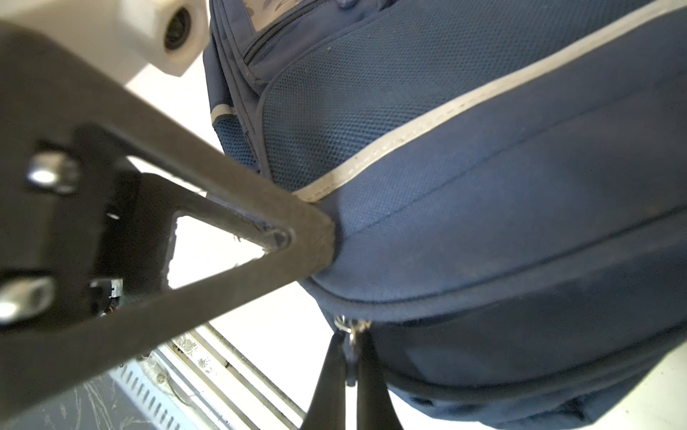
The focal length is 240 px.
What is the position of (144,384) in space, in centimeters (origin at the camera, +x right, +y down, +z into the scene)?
(-24.5, 19.5, 28.7)

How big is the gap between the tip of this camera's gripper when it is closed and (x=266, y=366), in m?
0.215

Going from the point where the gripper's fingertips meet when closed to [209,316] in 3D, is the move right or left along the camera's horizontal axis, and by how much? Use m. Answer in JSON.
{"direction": "left", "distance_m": 0.042}

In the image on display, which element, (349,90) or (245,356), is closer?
(349,90)

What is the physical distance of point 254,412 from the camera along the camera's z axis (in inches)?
10.09

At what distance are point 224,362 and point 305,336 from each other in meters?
0.104

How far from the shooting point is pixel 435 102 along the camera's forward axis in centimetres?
8.0

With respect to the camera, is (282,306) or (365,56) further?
(282,306)

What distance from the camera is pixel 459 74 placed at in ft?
0.266

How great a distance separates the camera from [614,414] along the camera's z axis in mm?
179

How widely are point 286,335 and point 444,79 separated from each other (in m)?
0.259

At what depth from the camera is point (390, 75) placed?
3.62 inches

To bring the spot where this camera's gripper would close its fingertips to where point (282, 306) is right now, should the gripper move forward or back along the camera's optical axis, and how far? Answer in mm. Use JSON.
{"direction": "forward", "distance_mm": 163}

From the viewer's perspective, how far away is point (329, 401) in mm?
62

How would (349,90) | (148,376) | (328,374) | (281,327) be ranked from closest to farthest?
1. (328,374)
2. (349,90)
3. (281,327)
4. (148,376)

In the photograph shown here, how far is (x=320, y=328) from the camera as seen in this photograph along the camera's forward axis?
246mm

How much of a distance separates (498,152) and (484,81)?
2.5 cm

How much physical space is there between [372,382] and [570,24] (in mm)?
120

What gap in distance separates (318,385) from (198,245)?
28.1 cm

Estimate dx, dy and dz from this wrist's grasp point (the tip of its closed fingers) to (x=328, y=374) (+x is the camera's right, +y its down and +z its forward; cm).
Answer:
(-0.5, -0.5, -2.4)

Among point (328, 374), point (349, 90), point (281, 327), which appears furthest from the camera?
point (281, 327)

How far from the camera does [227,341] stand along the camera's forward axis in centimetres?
27.2

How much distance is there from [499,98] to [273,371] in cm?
29.5

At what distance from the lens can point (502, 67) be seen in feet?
0.254

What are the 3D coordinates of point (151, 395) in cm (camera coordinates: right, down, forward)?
(-23.4, 20.5, 28.3)

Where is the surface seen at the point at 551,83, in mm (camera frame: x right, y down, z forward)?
(61, -36, 73)

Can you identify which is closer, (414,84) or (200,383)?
(414,84)
